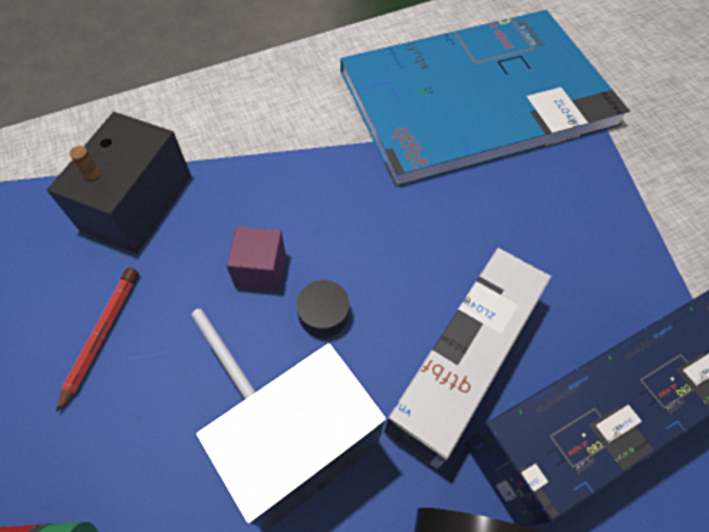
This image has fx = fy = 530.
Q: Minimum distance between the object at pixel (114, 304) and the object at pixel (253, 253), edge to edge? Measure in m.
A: approximately 0.065 metres
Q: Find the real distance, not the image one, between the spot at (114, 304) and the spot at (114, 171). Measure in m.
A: approximately 0.086 metres
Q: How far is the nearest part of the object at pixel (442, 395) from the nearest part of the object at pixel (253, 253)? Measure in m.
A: approximately 0.106 metres
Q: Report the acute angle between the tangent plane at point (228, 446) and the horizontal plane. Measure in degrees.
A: approximately 0°
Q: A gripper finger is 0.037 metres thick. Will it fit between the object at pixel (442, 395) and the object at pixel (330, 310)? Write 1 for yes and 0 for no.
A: 1
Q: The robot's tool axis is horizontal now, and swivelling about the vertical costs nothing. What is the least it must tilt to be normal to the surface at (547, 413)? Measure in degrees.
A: approximately 90°
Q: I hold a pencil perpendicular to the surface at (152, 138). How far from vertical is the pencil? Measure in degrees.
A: approximately 0°
